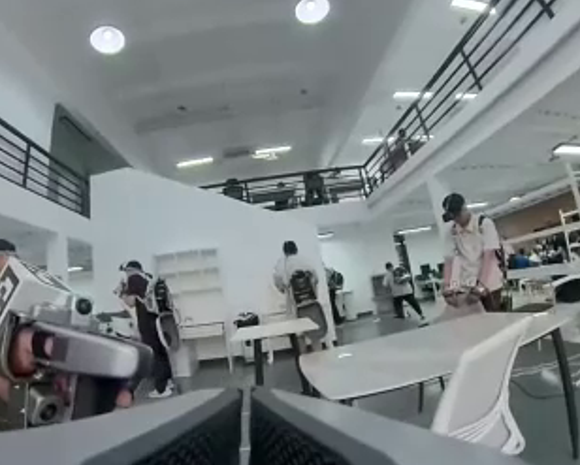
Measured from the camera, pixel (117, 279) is 4.101 meters away.
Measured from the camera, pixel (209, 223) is 4.531 meters away.
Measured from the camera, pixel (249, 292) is 4.403 meters away.
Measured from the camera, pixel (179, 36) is 4.380 meters away.
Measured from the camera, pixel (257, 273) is 4.492 meters away.
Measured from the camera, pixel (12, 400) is 0.149 meters away.
